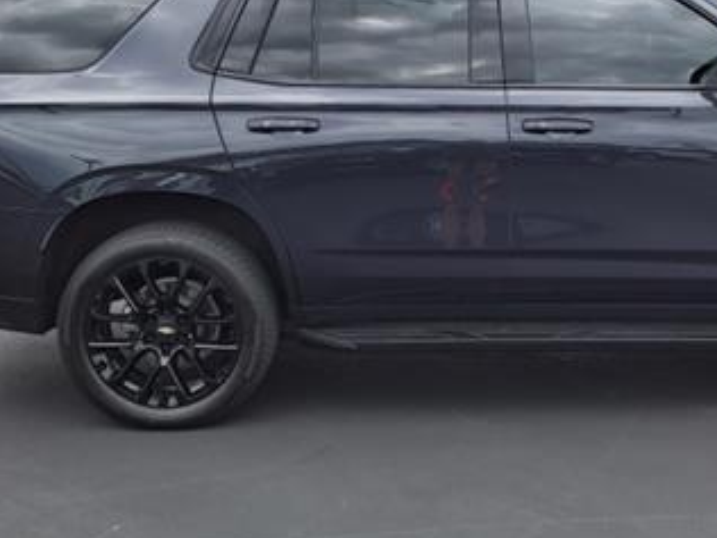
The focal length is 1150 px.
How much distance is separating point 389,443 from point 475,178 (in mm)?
1049

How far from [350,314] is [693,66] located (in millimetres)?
1647

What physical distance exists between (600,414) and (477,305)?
675 mm

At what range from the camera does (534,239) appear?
14.3 ft

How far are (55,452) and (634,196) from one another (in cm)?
237

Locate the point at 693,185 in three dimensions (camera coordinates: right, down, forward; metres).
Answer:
(1.26, -0.31, 4.26)

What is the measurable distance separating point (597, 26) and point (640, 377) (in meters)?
1.57

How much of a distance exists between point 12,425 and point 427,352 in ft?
5.48

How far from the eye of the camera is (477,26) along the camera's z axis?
173 inches

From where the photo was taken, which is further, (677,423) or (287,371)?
(287,371)

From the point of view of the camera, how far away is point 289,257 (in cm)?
451

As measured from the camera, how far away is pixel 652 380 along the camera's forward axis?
4935mm

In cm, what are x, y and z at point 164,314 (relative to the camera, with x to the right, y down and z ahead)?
(-74, 17, 460)

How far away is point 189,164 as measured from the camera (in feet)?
14.5

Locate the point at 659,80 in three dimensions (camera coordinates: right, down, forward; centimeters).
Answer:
(116, -72, 432)

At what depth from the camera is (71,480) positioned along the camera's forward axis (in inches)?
169

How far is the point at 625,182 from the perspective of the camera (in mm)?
4270

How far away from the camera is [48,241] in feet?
15.0

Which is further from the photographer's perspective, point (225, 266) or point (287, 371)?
point (287, 371)

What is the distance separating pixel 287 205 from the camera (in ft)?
14.6
